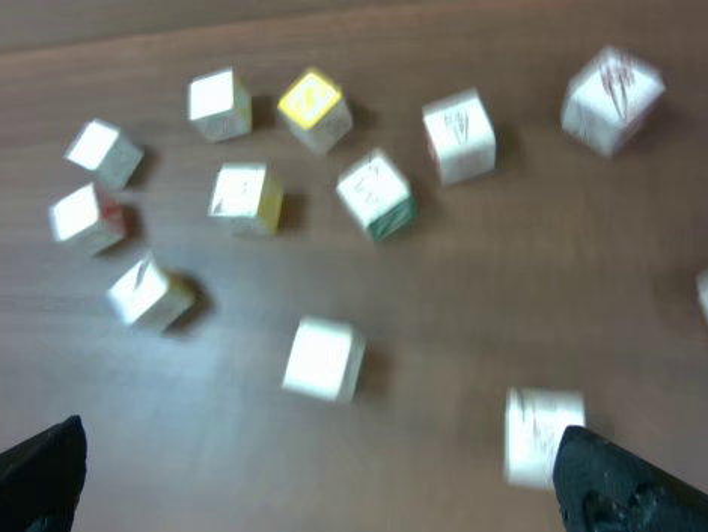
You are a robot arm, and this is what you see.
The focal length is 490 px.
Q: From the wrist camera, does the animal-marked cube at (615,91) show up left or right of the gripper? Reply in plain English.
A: To grasp the animal-marked cube at (615,91), the jaws have to slide right.
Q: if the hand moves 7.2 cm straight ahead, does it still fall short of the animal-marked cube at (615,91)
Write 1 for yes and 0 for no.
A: 1
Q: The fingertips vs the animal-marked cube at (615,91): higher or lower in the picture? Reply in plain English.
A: The fingertips are lower in the picture.
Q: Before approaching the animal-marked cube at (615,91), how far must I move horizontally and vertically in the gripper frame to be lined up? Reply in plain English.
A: The in-plane displacement from the gripper axis to the animal-marked cube at (615,91) amounts to 14.2 cm right and 5.3 cm up.
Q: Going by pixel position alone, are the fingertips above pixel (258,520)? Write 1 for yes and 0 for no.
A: 1.
